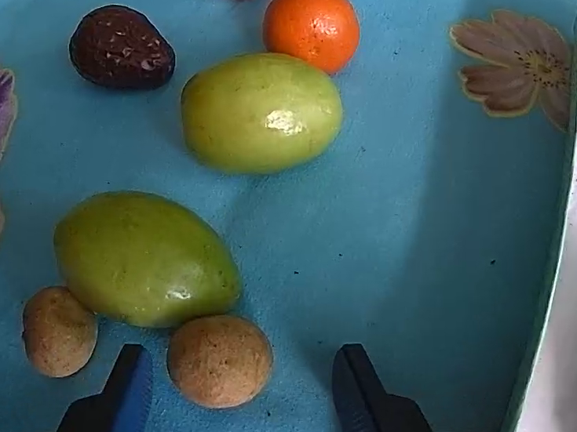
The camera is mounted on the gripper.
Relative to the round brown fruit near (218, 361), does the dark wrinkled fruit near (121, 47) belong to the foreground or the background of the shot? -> the background
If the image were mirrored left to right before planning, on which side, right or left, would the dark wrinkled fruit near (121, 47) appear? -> right
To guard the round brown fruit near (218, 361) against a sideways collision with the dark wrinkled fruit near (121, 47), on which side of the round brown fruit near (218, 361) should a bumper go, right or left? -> left
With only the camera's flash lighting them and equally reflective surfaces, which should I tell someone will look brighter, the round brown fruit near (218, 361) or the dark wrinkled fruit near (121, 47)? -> the round brown fruit
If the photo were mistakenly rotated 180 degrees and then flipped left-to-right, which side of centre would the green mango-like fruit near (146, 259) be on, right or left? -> left
